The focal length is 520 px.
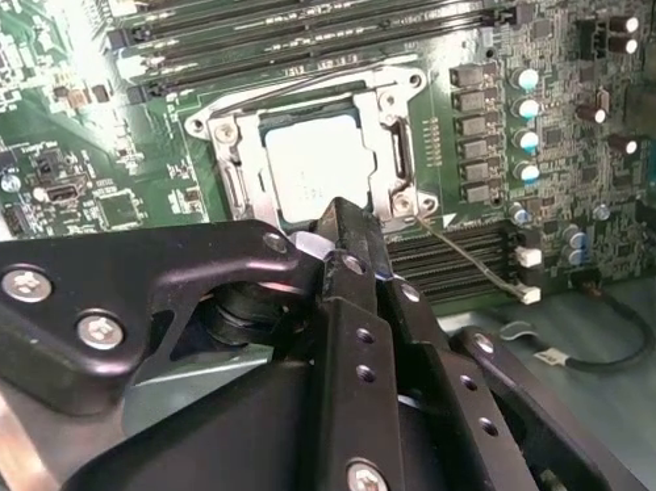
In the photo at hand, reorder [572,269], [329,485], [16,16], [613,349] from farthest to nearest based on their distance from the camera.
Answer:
[572,269]
[613,349]
[16,16]
[329,485]

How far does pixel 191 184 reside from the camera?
0.235 m

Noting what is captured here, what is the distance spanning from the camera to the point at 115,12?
20.2 cm

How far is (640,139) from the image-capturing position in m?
0.239

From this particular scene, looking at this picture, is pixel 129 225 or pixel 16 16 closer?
pixel 16 16

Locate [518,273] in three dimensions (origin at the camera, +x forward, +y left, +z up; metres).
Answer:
(0.253, -0.092, -0.014)

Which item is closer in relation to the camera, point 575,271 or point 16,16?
point 16,16

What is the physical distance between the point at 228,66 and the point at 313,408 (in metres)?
0.172

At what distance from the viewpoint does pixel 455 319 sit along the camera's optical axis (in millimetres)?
272

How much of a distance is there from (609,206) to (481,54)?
0.329 feet

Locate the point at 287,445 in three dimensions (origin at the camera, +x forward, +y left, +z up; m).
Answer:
(0.071, 0.006, -0.028)

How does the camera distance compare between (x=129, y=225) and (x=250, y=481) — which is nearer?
(x=250, y=481)

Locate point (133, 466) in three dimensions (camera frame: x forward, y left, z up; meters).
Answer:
(0.058, 0.022, -0.026)

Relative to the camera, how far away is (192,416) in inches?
2.73

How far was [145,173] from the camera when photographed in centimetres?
23.1

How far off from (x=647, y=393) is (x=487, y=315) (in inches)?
3.17

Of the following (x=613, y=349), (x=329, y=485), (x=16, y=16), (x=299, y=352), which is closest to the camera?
(x=329, y=485)

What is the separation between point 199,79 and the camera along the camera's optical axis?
21.4cm

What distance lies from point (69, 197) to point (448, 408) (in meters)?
0.207

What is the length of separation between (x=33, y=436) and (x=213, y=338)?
1.80 inches

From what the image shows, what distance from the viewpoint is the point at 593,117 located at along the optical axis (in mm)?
223

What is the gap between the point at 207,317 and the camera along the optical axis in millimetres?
108

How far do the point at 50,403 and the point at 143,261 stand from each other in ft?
0.090
